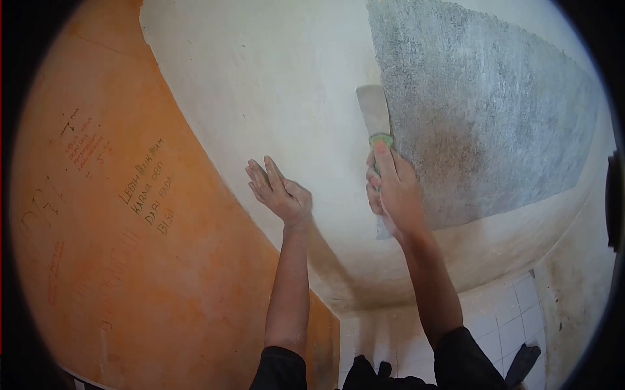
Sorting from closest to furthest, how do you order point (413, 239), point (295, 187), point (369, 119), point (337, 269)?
point (413, 239) → point (369, 119) → point (295, 187) → point (337, 269)

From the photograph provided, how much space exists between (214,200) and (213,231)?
0.058m

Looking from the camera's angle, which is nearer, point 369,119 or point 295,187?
point 369,119

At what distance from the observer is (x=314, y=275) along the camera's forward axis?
0.730 meters

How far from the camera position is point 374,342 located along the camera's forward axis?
46.23 inches

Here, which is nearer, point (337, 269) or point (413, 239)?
point (413, 239)

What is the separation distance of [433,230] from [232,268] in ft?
1.753

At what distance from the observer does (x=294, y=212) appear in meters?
0.395

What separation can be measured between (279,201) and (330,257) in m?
0.320

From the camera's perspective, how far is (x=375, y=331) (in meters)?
1.242

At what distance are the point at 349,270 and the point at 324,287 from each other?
8.03 inches

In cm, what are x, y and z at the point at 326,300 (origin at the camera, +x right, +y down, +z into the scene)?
(5.7, 52.9, 97.9)

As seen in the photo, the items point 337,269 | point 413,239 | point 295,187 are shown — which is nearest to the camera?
point 413,239

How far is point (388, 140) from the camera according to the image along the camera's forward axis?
0.254 metres

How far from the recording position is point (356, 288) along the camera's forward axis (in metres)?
0.868

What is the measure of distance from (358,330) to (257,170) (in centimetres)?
150.8

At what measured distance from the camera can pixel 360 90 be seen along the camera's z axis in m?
0.255

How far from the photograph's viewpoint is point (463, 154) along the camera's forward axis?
317 millimetres

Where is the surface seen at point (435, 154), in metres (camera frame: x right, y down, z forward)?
(0.228, -0.090, 0.327)

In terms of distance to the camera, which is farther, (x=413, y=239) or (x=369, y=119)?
(x=369, y=119)

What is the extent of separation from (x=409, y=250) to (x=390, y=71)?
25.5 cm

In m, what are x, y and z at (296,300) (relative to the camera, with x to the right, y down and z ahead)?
(-0.036, 0.180, 0.332)

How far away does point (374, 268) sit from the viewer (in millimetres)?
689
